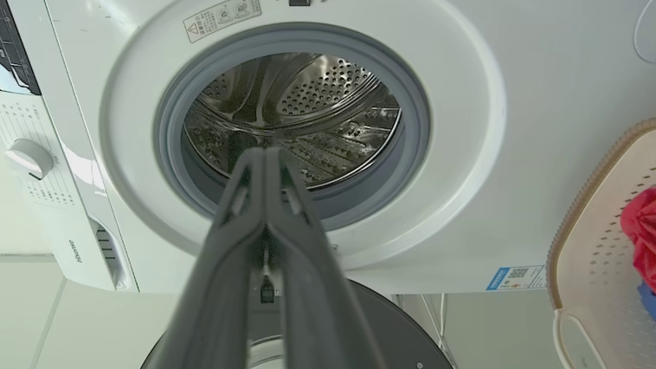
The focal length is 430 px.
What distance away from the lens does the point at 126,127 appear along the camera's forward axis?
1.544ft

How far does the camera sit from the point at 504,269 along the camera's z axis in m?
0.741

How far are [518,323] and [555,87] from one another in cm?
63.1

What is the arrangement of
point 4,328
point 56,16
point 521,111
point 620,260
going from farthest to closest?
1. point 4,328
2. point 620,260
3. point 521,111
4. point 56,16

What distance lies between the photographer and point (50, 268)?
1405mm

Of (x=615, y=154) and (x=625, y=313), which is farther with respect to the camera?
(x=625, y=313)

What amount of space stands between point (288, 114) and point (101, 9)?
0.545 meters

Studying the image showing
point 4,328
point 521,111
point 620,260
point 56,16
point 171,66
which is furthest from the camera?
point 4,328

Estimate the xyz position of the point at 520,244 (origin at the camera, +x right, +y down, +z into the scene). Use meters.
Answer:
(0.279, 0.086, 0.694)

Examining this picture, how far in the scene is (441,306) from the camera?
4.365ft

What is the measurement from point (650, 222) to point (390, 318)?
324 millimetres

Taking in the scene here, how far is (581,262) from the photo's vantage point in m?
0.601

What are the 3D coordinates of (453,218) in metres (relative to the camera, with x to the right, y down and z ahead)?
(0.168, 0.045, 0.632)

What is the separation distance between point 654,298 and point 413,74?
374mm

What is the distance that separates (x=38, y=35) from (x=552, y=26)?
508 millimetres

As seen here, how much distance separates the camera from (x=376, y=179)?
0.623 meters

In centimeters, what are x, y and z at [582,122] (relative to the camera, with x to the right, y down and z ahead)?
(29.0, -7.4, 53.6)

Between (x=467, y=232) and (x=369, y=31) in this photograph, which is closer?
(x=369, y=31)

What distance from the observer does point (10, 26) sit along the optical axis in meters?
0.364

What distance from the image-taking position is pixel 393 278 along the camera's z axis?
28.67 inches

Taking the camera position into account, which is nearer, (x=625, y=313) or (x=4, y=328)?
(x=625, y=313)

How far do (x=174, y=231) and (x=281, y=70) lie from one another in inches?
15.50

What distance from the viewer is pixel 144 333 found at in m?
1.260
